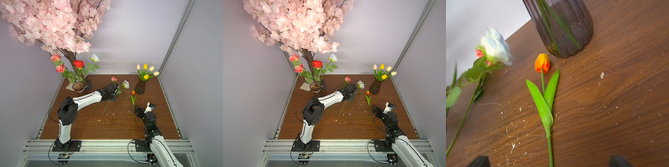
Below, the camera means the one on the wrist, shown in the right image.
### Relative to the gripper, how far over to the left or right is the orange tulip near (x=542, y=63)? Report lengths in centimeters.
left by 0.7

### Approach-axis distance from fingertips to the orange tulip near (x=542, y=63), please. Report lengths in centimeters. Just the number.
20.5

